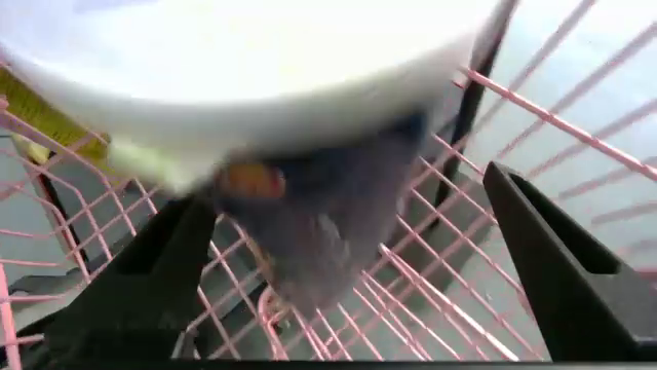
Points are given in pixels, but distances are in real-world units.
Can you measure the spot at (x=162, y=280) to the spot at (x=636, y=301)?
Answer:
About 10.0 cm
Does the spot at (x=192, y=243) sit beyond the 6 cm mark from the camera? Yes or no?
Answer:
Yes
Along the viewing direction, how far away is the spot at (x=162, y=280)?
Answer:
About 7.6 cm
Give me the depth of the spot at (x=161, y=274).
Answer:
About 7.6 cm
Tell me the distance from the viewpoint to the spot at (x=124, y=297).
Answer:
About 7.0 cm
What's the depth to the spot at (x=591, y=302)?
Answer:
About 6.9 cm
